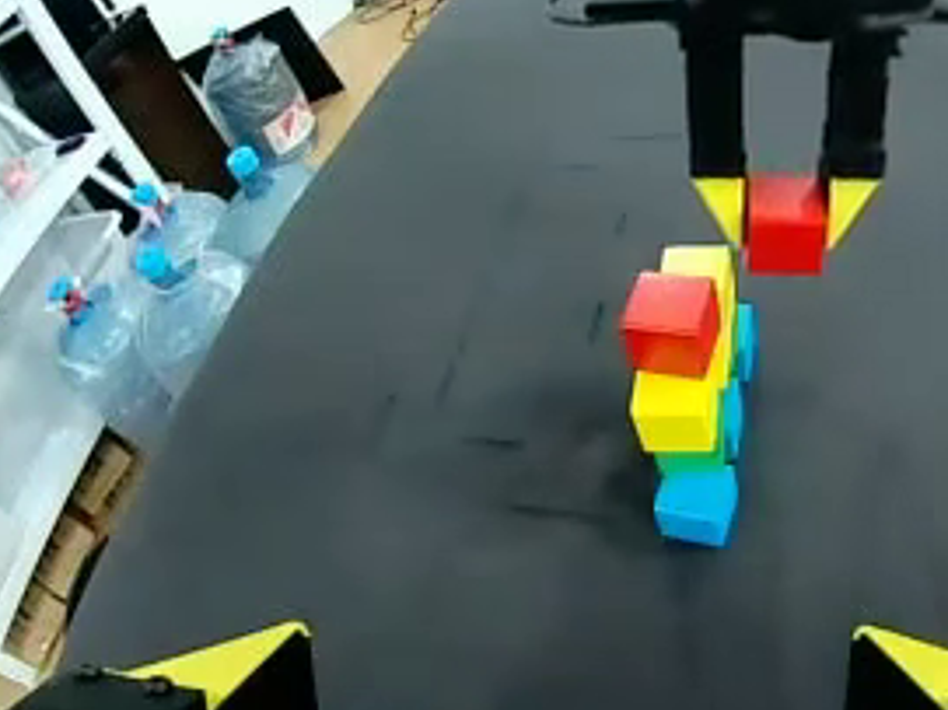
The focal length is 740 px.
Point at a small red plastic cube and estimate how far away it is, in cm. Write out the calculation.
Pixel: (669, 320)
Edge pixels: (665, 371), (675, 277)
Span in pixels = √((675 − 665)² + (371 − 277)²) = 95 px
Real span ≈ 3.6 cm
Distance from the camera = focal length × real span ÷ span in pixels = 740 × 3.6 ÷ 95 = 28.0 cm
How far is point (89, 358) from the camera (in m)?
1.21
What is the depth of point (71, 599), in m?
1.29
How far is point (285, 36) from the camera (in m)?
2.03
